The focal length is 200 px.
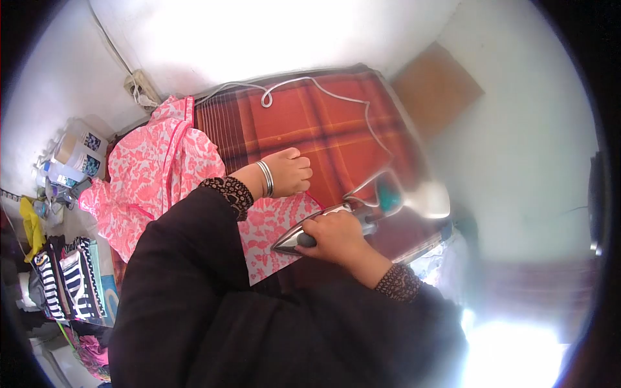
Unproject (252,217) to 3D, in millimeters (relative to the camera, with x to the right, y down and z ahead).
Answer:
(-109, 35, 455)

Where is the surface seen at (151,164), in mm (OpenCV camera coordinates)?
(-375, -97, 395)

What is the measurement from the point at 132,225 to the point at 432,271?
111.4 centimetres

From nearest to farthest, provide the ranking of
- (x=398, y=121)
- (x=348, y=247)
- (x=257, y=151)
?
1. (x=348, y=247)
2. (x=257, y=151)
3. (x=398, y=121)

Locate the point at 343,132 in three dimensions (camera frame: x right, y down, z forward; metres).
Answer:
(0.122, -0.194, 0.517)

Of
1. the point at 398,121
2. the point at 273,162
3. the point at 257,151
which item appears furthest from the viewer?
the point at 398,121

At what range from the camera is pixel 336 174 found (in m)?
0.491

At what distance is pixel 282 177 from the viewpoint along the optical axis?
36.1 cm

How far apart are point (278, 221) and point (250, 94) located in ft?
1.262

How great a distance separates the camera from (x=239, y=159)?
1.586ft

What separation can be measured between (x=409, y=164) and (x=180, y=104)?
2.292ft

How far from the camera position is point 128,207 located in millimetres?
408

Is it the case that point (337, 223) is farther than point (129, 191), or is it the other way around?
point (129, 191)

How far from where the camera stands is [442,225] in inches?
19.10

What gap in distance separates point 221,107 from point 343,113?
0.358m

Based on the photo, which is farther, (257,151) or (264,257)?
(257,151)

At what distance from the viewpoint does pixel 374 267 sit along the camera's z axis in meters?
0.312

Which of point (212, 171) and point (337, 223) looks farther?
point (212, 171)

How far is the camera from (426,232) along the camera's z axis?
0.476m

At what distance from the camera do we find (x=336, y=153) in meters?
0.503

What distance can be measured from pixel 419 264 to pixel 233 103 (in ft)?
3.007

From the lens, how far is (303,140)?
1.657ft

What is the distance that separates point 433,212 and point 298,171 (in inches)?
14.39
